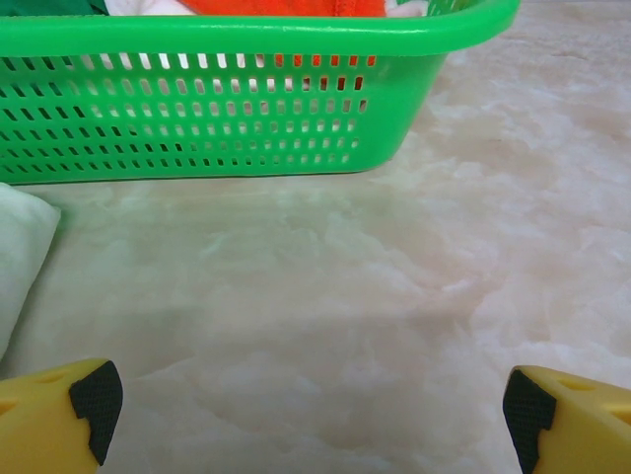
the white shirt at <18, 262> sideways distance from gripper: Left 12.7 cm.
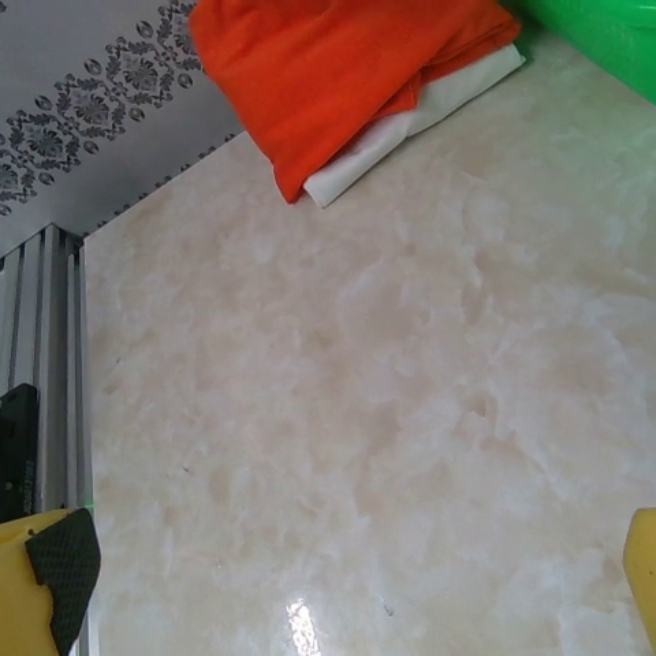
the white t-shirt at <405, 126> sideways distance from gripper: Right 3.5 cm.
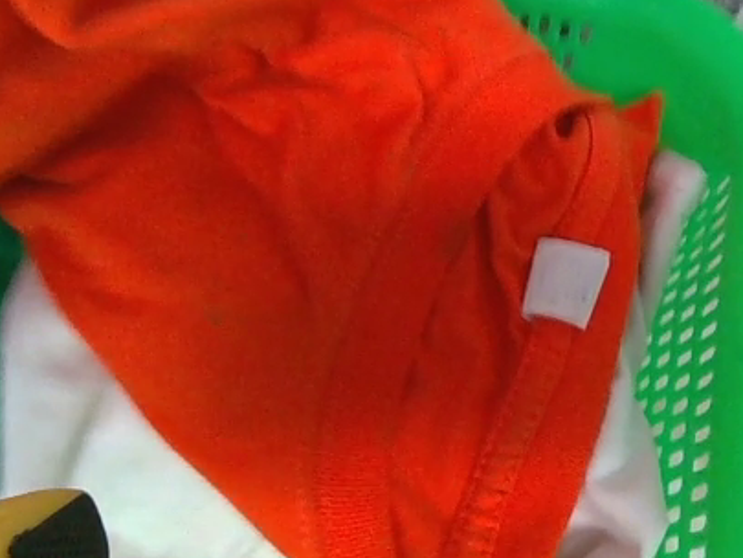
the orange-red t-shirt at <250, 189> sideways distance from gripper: Left 5.5 cm.
